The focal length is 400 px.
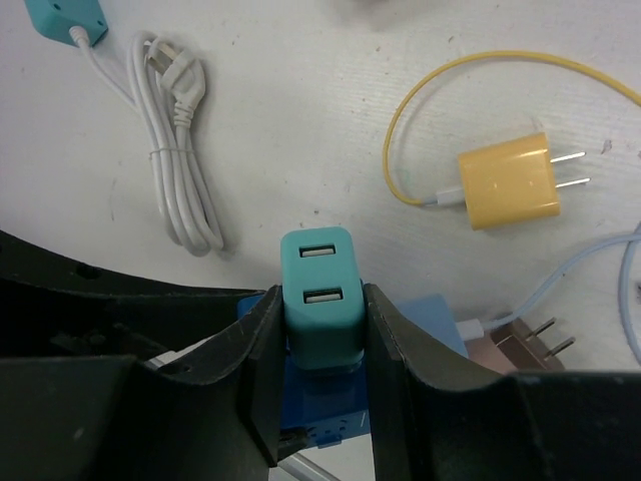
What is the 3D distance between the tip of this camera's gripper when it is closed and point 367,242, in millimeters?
117

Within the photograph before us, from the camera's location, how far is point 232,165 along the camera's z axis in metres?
0.307

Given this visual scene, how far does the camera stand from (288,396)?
98 mm

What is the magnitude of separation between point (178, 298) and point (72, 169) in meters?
0.335

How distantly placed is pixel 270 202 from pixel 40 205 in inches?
12.87

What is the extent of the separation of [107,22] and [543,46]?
366mm

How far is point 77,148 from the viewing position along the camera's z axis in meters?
0.401

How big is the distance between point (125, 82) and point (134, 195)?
0.336ft

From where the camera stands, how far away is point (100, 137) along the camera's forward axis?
381mm

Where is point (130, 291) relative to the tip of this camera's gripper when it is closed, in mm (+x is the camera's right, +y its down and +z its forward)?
(-79, 0, 10)

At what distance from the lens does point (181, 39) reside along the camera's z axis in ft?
1.040

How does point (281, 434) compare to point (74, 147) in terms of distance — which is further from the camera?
point (74, 147)

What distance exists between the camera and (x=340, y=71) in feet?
0.841

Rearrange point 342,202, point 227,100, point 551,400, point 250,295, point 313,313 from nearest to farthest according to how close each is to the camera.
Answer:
point 551,400 < point 313,313 < point 250,295 < point 342,202 < point 227,100

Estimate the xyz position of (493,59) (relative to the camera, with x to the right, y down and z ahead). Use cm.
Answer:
(9.0, -10.2, 21.3)

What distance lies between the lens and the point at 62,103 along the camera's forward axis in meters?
0.404

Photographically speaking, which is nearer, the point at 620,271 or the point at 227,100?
the point at 620,271

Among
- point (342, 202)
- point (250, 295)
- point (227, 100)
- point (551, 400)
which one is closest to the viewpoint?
point (551, 400)

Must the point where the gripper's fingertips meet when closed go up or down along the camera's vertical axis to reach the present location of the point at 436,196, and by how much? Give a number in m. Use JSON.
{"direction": "up", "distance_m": 0.047}

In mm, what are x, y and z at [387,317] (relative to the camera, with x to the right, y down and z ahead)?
(16, 19, 106)

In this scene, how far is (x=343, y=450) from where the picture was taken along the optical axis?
0.945 ft

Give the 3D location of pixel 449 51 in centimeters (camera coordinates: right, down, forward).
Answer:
(6.9, -11.2, 22.4)

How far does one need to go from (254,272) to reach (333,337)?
191 millimetres

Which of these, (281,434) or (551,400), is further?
(281,434)

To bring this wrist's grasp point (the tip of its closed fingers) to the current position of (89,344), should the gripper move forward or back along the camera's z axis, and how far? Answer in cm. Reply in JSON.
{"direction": "forward", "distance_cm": 2.0}

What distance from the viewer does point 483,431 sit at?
31 millimetres

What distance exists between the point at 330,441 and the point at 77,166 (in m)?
0.390
